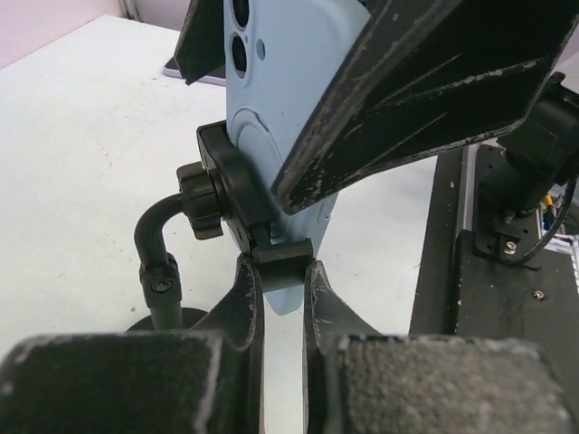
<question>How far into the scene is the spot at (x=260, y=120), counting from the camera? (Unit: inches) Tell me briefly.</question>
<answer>In this image, the depth of the spot at (x=260, y=120) is roughly 5.3 in.</answer>
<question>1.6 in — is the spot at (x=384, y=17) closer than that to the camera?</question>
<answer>no</answer>
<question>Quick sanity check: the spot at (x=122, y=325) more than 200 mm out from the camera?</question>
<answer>yes</answer>
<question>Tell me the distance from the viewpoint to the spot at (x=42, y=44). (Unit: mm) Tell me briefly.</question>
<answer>The spot at (x=42, y=44) is at a depth of 623 mm.</answer>
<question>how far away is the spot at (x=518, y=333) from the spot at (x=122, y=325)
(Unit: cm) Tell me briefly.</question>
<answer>From the spot at (x=122, y=325) to the spot at (x=518, y=333) it is 36.8 cm.</answer>
